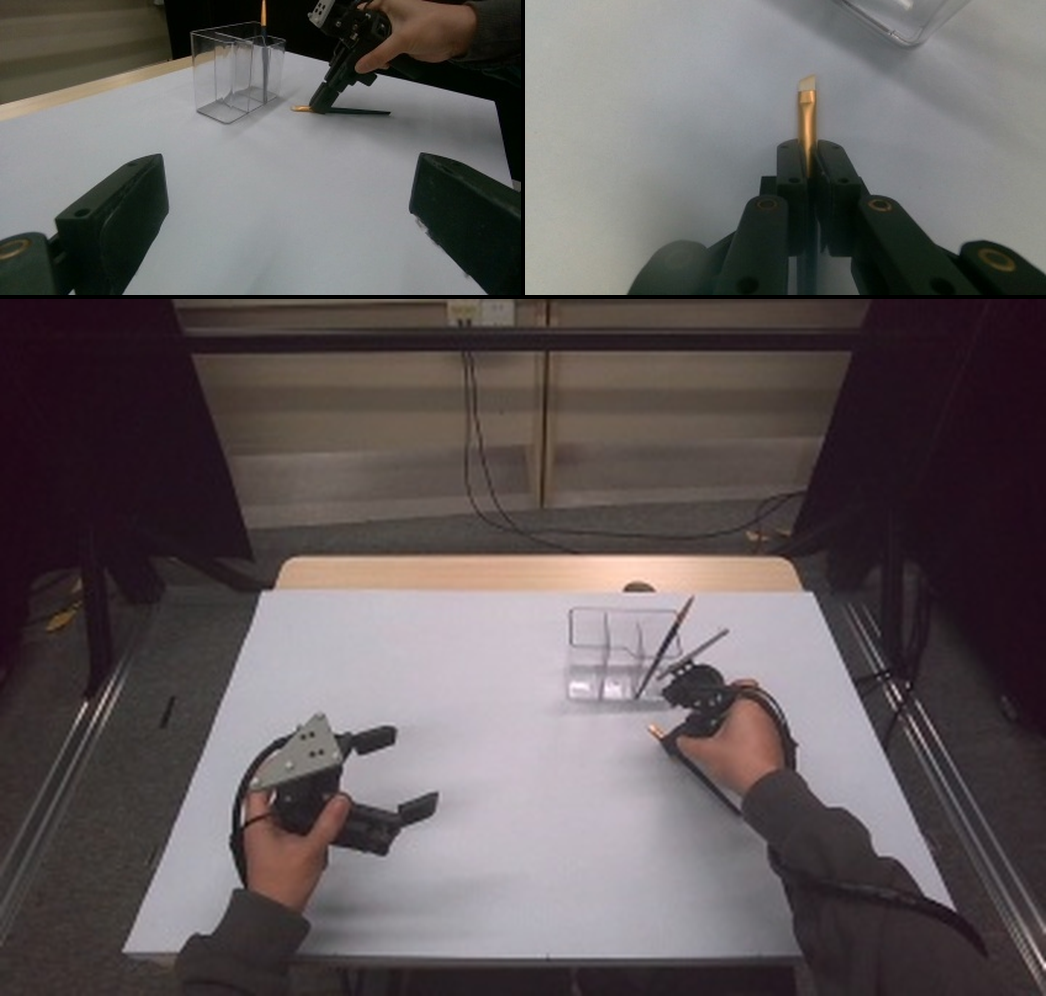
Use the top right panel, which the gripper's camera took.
Would you say the gold ferrule at (808,115) sits under 200 millimetres away from the camera? Yes or no? Answer: yes
Would you say pixel (932,173) sits under 200 millimetres away from the camera? Yes or no? Answer: yes
Would you say pixel (1012,74) sits under 200 millimetres away from the camera? Yes or no? Answer: yes
